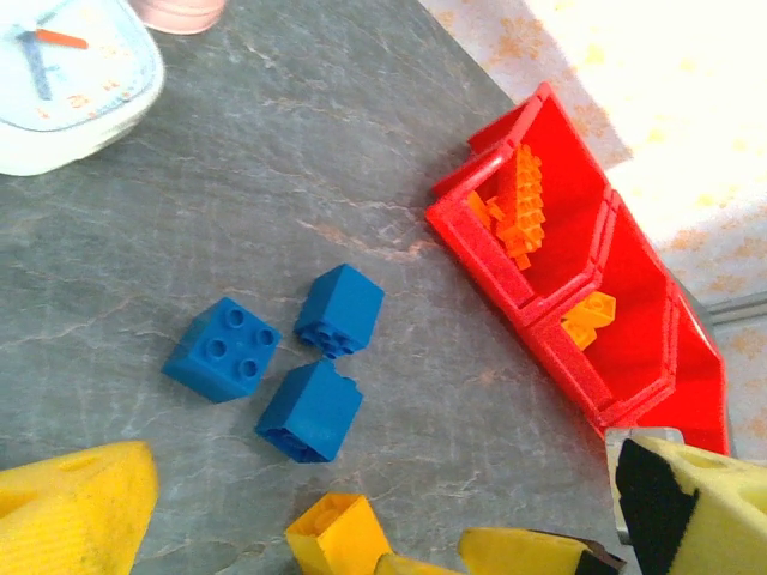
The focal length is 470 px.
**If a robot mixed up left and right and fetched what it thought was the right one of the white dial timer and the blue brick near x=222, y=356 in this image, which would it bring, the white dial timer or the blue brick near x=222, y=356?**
the white dial timer

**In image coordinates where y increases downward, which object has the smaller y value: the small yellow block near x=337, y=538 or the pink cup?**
the pink cup

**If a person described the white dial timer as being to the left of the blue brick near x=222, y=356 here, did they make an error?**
no

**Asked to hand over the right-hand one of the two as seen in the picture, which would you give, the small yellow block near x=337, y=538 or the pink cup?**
the small yellow block

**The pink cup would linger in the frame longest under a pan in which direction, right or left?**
left

